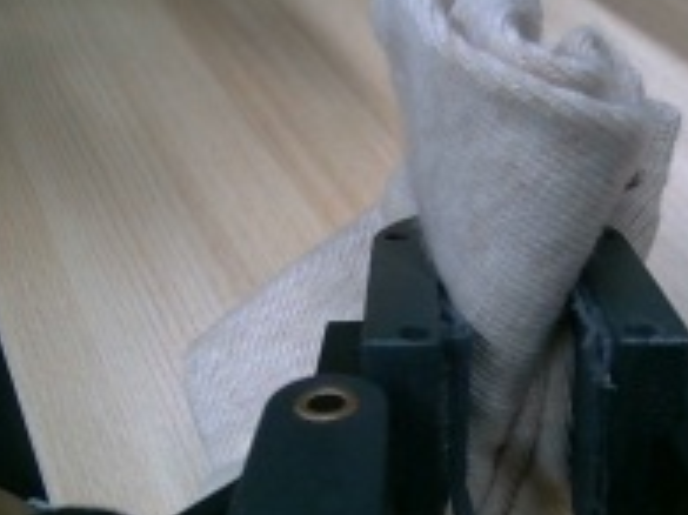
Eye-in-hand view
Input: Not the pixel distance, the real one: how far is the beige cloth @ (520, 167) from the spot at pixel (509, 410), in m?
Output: Straight line: 0.030 m.
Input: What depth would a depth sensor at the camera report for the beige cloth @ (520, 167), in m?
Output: Its depth is about 0.077 m.
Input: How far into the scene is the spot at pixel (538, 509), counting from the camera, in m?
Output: The camera is 0.123 m from the spot at pixel (538, 509).
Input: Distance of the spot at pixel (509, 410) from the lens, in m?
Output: I'd say 0.090 m.
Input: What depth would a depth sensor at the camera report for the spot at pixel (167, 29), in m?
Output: About 0.249 m from the camera.
